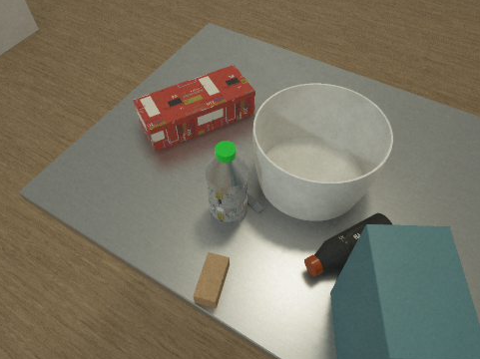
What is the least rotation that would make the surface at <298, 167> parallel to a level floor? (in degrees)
0
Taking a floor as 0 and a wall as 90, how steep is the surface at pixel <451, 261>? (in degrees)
0
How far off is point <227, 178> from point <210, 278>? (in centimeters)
15
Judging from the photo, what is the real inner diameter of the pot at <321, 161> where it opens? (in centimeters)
21
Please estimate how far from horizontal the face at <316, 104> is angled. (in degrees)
86
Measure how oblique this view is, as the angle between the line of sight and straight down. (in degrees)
37
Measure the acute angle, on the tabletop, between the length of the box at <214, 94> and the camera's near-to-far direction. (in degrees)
62
